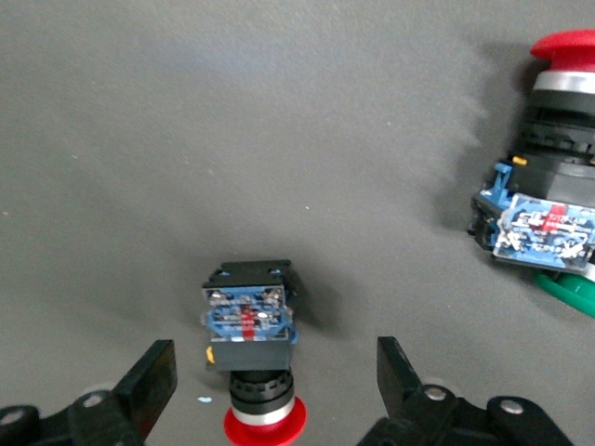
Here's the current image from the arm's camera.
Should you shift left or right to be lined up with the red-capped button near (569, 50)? From what I can see, right.
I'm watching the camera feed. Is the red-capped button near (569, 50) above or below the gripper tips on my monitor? The red-capped button near (569, 50) appears above the gripper tips in the camera image.
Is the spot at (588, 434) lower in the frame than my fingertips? Yes.
